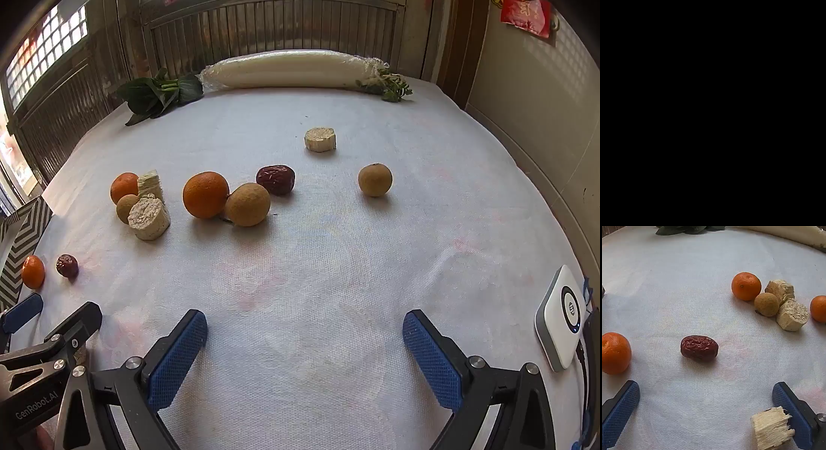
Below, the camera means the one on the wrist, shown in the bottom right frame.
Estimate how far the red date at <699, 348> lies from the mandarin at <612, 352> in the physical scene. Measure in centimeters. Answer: 6.5
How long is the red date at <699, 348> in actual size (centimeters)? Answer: 2.9
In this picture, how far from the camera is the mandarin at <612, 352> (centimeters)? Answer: 10.0
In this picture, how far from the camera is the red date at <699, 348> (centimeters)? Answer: 11.6
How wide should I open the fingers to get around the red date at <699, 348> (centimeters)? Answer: 1.9
